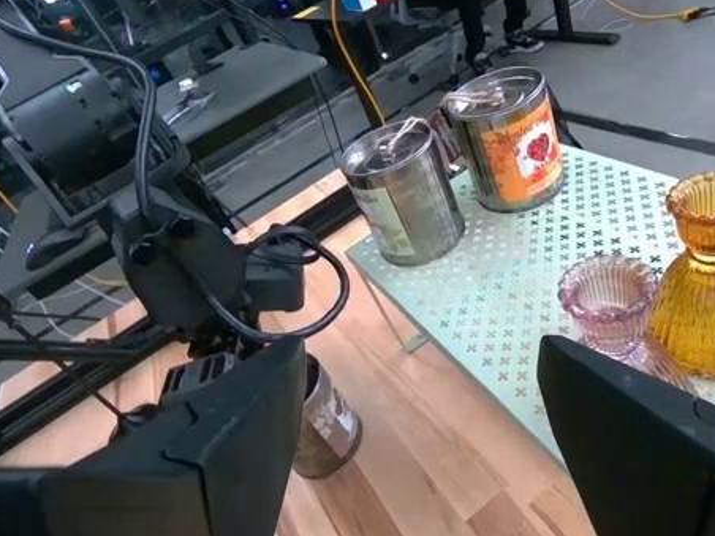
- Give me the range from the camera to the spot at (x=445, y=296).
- about 374 millimeters
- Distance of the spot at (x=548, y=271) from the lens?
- about 350 millimeters
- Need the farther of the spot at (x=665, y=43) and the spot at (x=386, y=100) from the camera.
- the spot at (x=386, y=100)
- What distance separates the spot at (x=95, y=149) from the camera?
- about 312 millimeters
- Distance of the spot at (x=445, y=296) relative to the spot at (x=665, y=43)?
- about 2844 millimeters
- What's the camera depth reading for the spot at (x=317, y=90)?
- about 1043 millimeters
